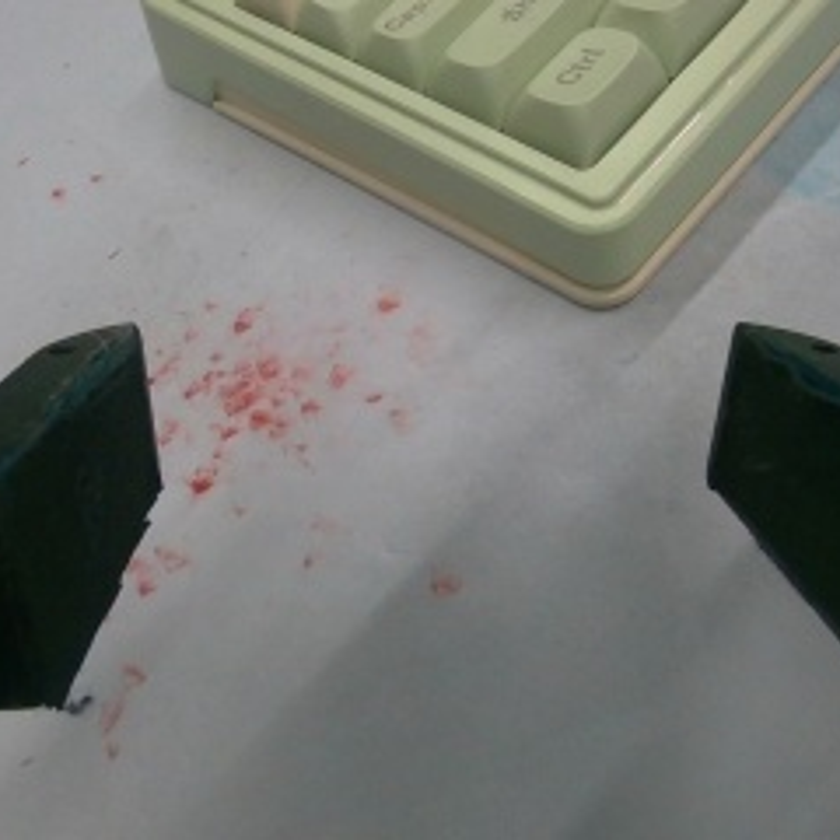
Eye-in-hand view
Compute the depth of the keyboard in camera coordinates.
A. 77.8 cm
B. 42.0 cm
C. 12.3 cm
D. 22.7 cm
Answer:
C. 12.3 cm
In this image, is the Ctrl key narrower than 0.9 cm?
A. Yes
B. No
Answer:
B. No
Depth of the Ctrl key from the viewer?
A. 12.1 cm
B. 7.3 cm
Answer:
A. 12.1 cm
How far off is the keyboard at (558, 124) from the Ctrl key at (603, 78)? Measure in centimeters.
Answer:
1.0 cm
